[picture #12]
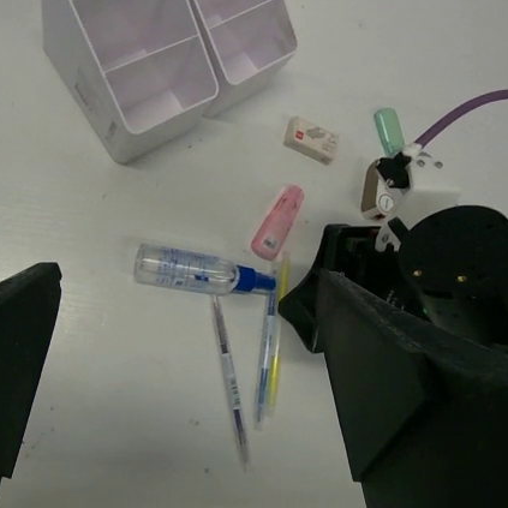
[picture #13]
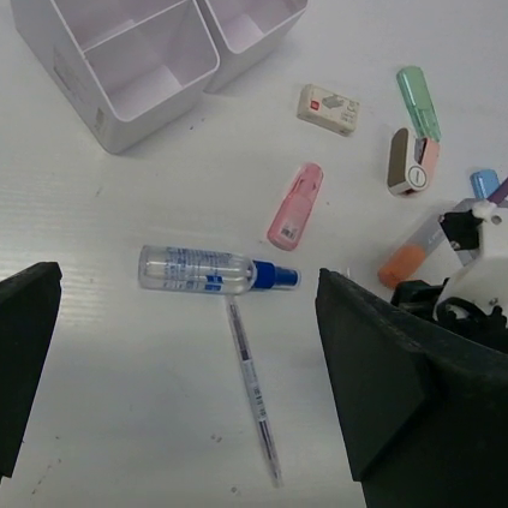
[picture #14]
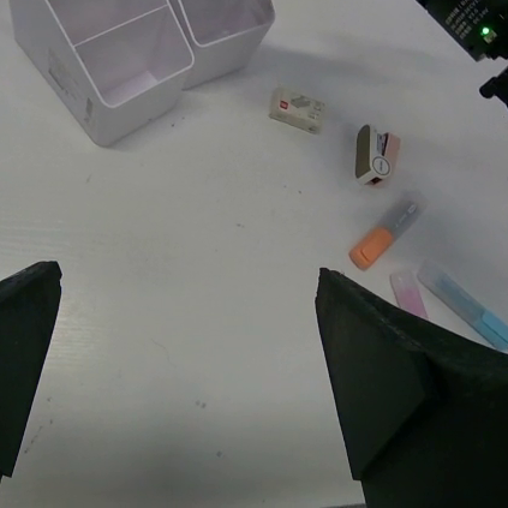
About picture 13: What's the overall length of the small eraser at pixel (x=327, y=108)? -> 2.3 inches.
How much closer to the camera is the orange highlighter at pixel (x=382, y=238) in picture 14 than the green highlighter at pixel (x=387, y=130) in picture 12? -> 3.1 inches.
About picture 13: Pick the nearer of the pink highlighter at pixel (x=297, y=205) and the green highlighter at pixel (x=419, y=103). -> The pink highlighter.
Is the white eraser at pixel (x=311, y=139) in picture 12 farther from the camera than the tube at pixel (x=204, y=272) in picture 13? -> Yes.
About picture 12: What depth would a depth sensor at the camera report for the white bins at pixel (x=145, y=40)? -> 17.7 inches.
